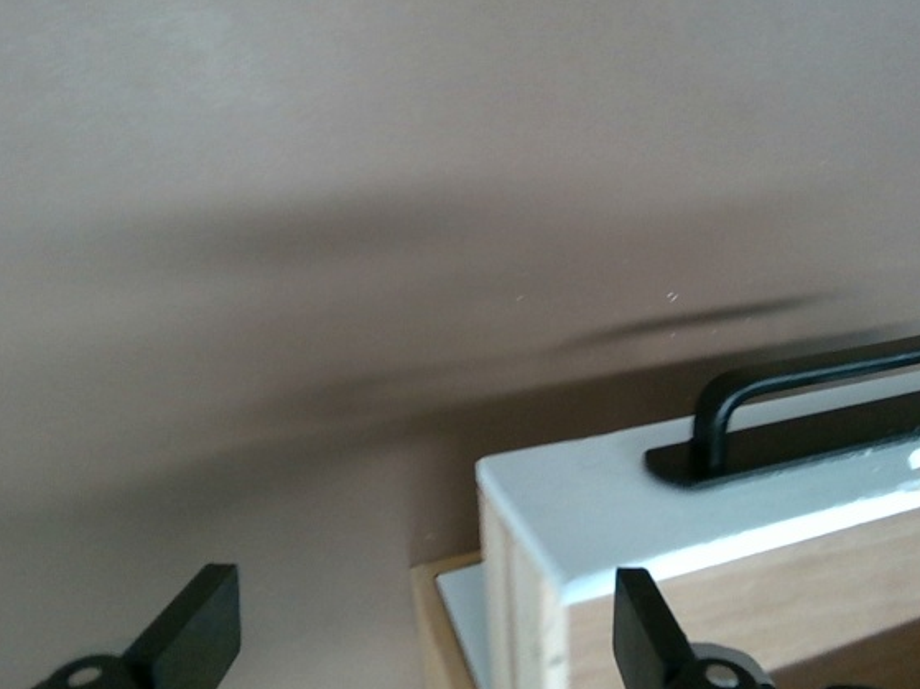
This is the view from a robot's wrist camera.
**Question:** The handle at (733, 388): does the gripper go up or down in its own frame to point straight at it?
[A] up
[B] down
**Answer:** [A] up

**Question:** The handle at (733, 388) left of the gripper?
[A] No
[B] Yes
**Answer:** [A] No

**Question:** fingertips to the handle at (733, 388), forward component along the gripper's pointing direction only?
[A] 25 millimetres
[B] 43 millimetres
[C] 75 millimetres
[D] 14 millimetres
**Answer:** [C] 75 millimetres

